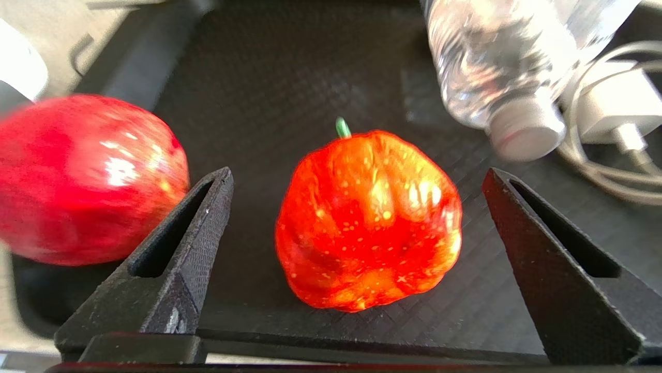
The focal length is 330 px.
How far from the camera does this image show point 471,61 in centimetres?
18.6

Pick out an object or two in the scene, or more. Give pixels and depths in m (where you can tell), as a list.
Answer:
- clear plastic bottle (496,62)
- black textured tray (290,67)
- glossy red fruit (88,178): 0.139 m
- orange-red ridged fruit (369,219)
- white charger (615,111): 0.181 m

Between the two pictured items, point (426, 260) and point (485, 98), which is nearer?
point (426, 260)

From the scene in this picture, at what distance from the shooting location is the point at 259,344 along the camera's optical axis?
0.16 metres

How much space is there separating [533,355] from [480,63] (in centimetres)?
14.9

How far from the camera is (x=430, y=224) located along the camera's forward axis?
11.0cm

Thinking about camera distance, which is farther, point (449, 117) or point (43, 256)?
point (449, 117)

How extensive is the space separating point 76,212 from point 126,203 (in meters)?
0.02

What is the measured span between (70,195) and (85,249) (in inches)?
1.15

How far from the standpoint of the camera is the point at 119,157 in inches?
5.70

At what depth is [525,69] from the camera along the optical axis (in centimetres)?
17.1

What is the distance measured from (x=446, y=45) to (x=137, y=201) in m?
0.19

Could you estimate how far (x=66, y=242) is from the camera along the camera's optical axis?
146 mm

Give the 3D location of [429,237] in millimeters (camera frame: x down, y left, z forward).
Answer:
(17, -33, 112)

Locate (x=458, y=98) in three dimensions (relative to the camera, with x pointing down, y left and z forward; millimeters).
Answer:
(-53, -76, 199)

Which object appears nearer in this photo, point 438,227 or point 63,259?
point 438,227

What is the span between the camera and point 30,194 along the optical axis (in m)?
0.14

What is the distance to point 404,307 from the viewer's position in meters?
0.17
